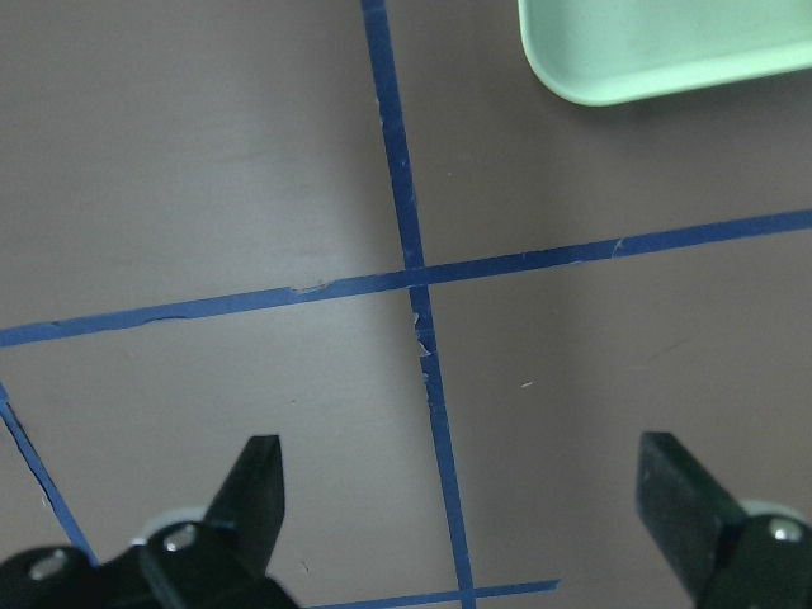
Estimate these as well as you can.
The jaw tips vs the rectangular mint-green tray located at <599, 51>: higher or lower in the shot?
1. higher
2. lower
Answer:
2
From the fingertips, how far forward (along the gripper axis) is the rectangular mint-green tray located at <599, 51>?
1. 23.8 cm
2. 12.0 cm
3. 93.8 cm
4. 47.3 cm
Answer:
2
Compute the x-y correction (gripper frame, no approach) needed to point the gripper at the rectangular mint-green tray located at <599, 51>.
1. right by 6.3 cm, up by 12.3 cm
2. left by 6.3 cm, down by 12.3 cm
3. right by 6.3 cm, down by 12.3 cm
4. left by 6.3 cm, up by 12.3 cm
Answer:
1
